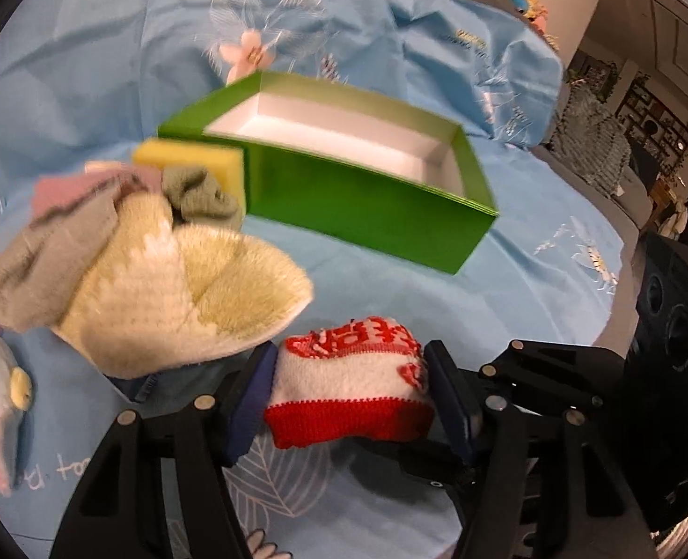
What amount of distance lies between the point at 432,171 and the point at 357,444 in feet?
1.068

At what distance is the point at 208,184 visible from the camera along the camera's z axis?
13.8cm

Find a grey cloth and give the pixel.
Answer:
(49,248)

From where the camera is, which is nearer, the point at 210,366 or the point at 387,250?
the point at 210,366

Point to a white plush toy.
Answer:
(2,388)

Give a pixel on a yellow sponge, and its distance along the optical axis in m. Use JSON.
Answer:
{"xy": [189, 158], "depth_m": 0.159}

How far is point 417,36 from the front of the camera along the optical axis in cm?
36.8

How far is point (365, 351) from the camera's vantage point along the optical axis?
4.94 inches

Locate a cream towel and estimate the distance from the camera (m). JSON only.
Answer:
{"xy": [166, 290], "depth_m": 0.106}

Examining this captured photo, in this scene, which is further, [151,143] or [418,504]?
[151,143]

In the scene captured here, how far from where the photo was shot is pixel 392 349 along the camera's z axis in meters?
0.126

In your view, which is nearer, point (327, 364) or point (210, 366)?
point (327, 364)

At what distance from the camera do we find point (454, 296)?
8.69 inches

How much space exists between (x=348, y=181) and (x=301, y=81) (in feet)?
0.729

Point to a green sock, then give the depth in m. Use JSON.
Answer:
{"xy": [199, 196], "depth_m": 0.139}

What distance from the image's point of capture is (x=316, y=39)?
280 millimetres

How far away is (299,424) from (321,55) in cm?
42.3

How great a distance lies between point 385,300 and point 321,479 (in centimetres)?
12.7

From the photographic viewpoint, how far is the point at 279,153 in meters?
0.176

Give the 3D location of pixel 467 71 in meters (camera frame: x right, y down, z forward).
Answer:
(0.236, -0.401, 0.410)

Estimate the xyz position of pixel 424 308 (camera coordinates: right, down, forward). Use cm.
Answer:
(5.9, 2.1, 20.7)

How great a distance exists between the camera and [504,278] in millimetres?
261

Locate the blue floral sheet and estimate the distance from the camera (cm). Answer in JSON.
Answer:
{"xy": [564, 271], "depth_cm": 29.7}
